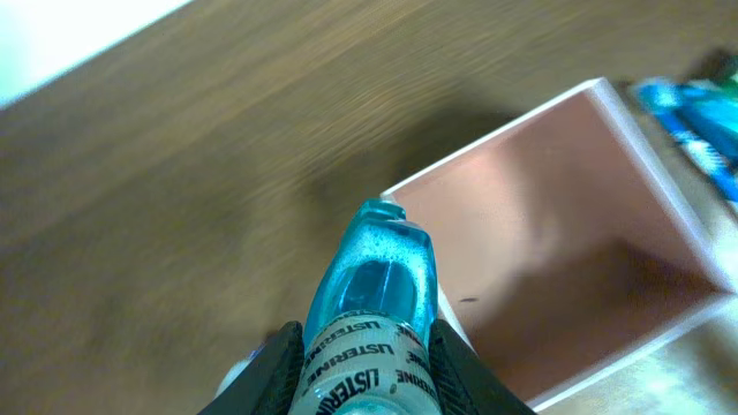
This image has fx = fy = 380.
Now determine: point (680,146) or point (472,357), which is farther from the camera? point (680,146)
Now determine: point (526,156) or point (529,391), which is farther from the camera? point (526,156)
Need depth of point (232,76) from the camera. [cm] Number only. 40.5
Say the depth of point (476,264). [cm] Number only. 36.9
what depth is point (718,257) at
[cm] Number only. 35.8
